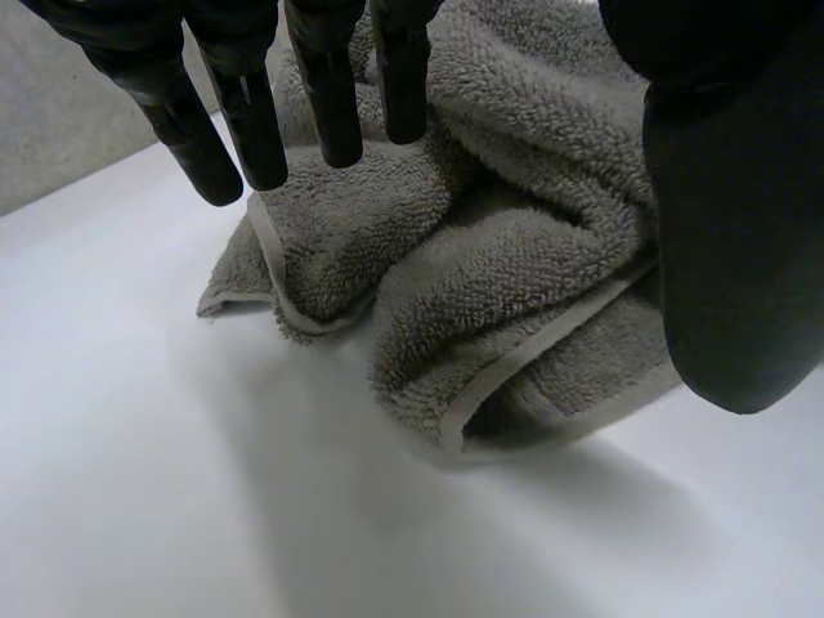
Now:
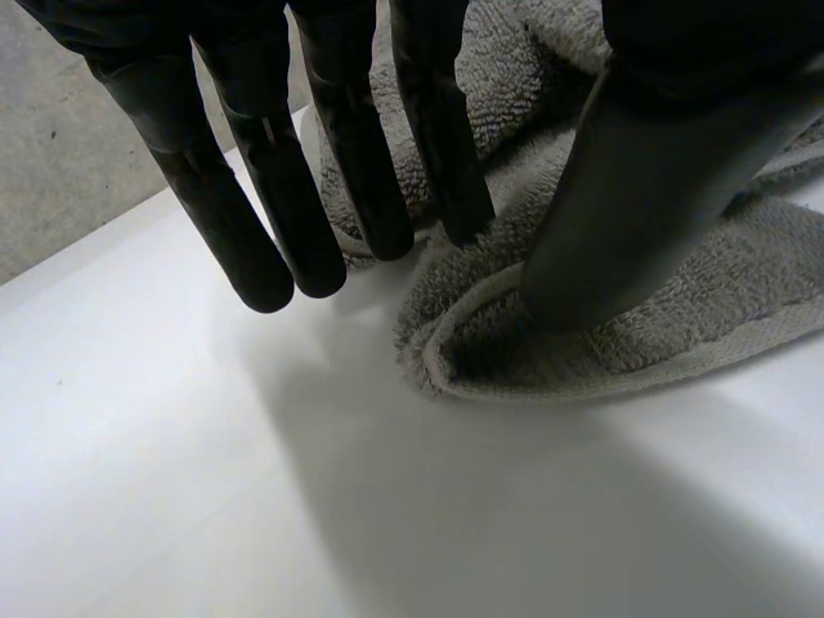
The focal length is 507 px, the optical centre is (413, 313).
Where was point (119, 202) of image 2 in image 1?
[9, 198]
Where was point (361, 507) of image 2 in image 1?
[292, 522]
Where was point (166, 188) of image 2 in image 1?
[66, 186]
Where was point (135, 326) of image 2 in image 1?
[41, 340]
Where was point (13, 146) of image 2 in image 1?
out of view
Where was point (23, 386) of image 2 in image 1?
out of view
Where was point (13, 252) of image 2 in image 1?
out of view
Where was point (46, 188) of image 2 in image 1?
out of view
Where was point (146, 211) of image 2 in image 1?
[43, 210]
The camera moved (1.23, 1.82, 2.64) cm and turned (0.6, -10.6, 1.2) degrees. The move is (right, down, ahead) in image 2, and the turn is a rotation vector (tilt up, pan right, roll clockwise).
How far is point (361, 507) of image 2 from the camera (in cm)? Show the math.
Same point in image 1: (292, 522)
Lens distortion: small
With the camera's turn undone = (292, 522) rotated by (-0.6, 10.6, -1.2) degrees = (392, 524)
Shift in x = 392 - 361 = 31 px
Pixels from centre = 392 - 413 = -21 px
Depth = (focal length · move right - pixels from centre · move ahead) / shift = (507 · 1.23 - (-21) · 2.64) / 31 = (623.61 - (-55.44)) / 31 = 679.05 / 31 = 21.9 cm
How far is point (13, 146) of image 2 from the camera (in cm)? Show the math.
Same point in image 1: out of view, so can't triangulate
Depth ≈ 51.0 cm
